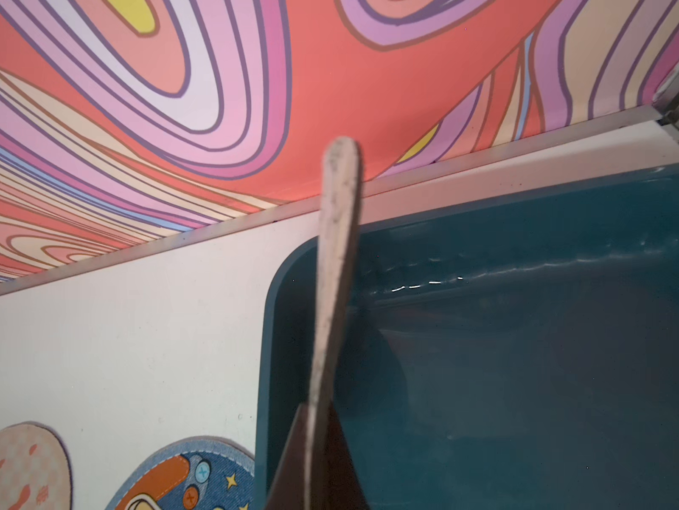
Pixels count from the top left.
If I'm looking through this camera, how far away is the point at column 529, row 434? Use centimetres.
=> 19.1 centimetres.
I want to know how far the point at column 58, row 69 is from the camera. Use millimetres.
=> 206 millimetres.
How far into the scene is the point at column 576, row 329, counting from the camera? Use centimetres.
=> 21.4 centimetres.
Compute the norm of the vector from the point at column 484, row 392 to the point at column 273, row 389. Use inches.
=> 5.7 inches.
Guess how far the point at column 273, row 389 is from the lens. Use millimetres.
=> 175 millimetres.
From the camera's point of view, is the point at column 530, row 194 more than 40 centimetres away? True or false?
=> False.
